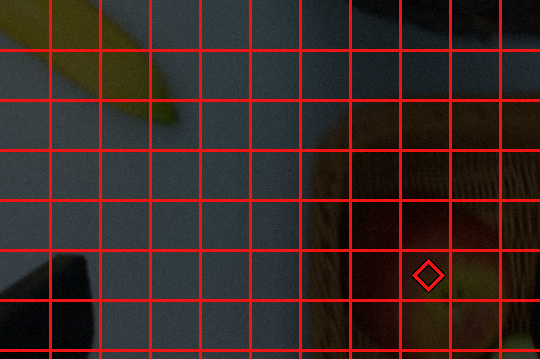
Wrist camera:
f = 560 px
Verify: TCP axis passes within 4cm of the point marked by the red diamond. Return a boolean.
false

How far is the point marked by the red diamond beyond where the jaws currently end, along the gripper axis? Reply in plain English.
11.1cm or so.

